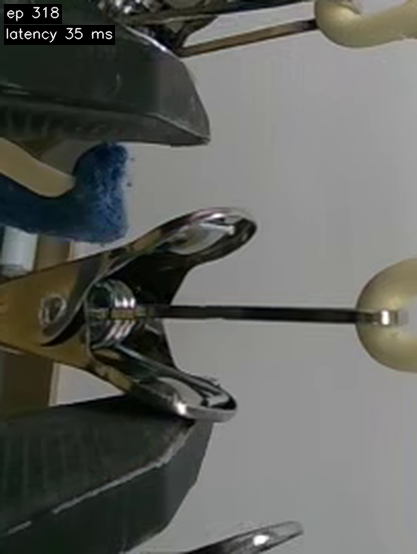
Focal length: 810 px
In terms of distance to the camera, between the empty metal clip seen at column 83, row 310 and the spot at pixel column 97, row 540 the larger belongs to the empty metal clip seen at column 83, row 310.
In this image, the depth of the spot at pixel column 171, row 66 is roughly 3.4 inches.
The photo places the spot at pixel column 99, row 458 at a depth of 3.3 inches.
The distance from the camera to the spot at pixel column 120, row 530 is 3.1 inches.
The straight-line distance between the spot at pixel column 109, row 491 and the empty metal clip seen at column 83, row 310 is 1.8 inches.
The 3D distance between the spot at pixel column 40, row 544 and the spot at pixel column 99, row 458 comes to 0.6 inches.
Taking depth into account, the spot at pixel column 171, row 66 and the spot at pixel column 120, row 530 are 1.9 inches apart.
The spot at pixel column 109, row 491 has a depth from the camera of 3.0 inches.
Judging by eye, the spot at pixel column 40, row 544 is 2.8 inches from the camera.
